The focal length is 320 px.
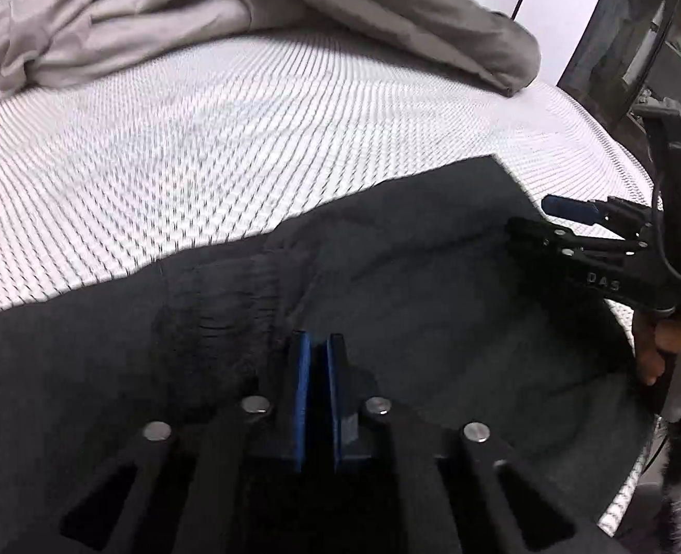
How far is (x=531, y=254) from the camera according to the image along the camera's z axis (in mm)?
187

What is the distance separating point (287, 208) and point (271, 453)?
15.5 cm

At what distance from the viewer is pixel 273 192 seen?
0.197m

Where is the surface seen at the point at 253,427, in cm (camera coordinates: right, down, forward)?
(-1.9, 3.4, 6.5)

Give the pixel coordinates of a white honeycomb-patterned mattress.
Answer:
(201,141)

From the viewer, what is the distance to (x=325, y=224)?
169mm

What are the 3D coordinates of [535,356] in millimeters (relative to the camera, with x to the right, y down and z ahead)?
(115, 47, 161)

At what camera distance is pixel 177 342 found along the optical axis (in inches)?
4.56

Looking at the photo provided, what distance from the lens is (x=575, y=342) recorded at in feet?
0.560

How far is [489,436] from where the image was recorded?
0.064m

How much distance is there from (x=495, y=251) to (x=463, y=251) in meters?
0.028

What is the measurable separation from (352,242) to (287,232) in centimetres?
3.4

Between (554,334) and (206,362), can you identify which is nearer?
(206,362)

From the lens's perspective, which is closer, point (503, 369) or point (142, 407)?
point (142, 407)

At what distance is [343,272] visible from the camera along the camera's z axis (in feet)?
0.515

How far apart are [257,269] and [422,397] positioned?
0.093 m

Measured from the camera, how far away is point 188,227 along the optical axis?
0.168 metres
